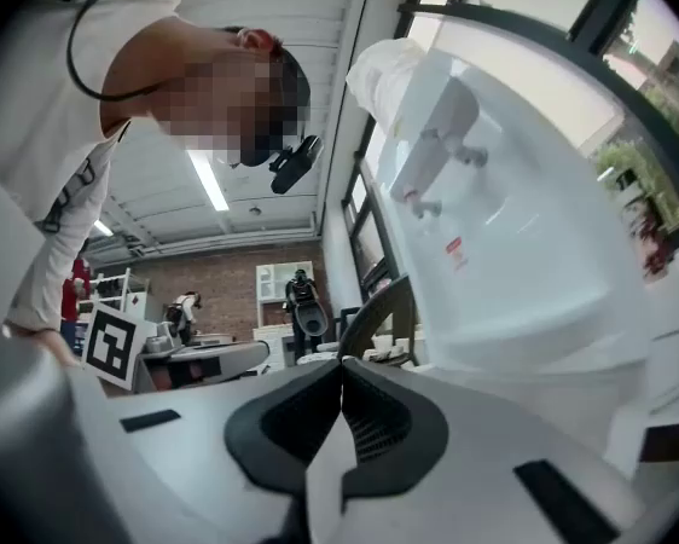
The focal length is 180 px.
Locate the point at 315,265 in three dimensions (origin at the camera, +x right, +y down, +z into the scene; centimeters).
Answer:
(-46.6, -13.3, 358.4)

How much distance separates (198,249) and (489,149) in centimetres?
420.8

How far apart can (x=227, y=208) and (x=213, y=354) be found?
2955 millimetres

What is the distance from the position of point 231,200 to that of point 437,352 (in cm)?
342.1

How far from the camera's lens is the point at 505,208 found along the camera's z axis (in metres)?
0.16

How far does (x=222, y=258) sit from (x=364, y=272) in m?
2.81

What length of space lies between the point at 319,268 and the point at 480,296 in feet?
11.20

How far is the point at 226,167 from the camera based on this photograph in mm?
2145

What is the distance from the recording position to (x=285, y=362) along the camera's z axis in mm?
2575

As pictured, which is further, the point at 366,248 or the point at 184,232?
the point at 184,232

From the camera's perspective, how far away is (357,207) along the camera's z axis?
8.887 ft

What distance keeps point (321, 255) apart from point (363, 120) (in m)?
2.49

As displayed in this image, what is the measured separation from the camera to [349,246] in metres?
2.63

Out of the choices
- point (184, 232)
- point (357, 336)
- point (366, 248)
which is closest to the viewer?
point (357, 336)

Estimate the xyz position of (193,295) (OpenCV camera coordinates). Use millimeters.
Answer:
(-2219, 356, 2368)

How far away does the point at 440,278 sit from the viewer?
0.28m

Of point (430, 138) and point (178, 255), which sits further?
point (178, 255)

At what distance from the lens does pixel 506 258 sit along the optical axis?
0.17 m

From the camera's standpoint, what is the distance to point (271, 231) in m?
3.27

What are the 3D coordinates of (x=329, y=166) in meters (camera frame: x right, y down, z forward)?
(-0.149, -1.463, 2.324)

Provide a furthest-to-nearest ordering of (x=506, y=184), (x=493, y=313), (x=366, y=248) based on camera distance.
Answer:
(x=366, y=248)
(x=493, y=313)
(x=506, y=184)

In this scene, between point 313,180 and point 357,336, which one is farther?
point 313,180

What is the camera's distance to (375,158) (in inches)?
71.66
